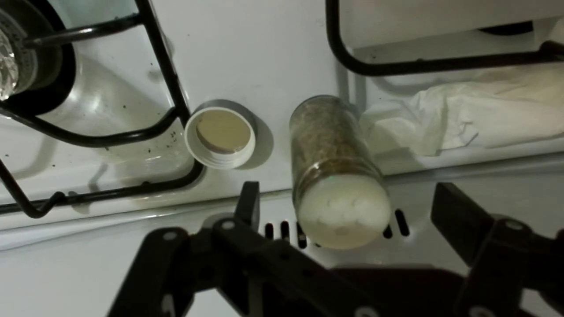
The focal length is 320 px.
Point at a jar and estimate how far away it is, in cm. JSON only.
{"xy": [339, 194], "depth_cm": 13.3}
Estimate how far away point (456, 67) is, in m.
0.17
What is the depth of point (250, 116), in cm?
20.4
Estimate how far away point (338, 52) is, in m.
0.17
